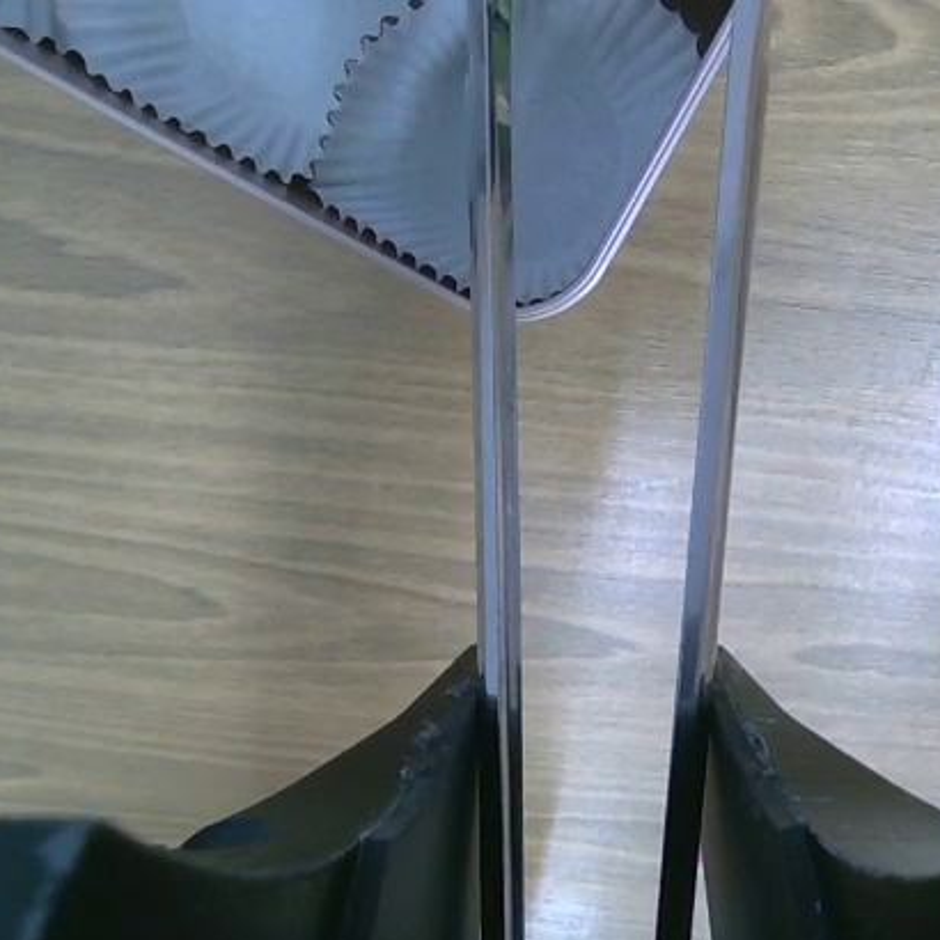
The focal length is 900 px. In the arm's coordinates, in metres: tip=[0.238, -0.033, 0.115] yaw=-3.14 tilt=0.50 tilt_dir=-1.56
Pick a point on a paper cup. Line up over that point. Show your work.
Paper cup: at (601, 69)
Going straight down, the gripper lands at: (601, 477)
Offset right in the image ≈ 0.001 m
Offset up in the image ≈ 0.098 m
Image right, in the arm's axes = (cos(yaw), sin(yaw)) = (cos(-3.14), sin(-3.14)) = (-1.000, -0.002)
Image up, in the arm's axes = (-sin(yaw), cos(yaw)) = (0.002, -1.000)
Move = offset right * image right + offset up * image up = 0.001 * (-1.000, -0.002) + 0.098 * (0.002, -1.000) = (-0.001, -0.098) m
Goal = tip + move = (0.238, -0.033) + (-0.001, -0.098) = (0.237, -0.131) m
Length of the move = sqrt((-0.001)^2 + (-0.098)^2) = 0.098 m
Lined up already (within 0.02 m)? 0.098 >= 0.02, so no
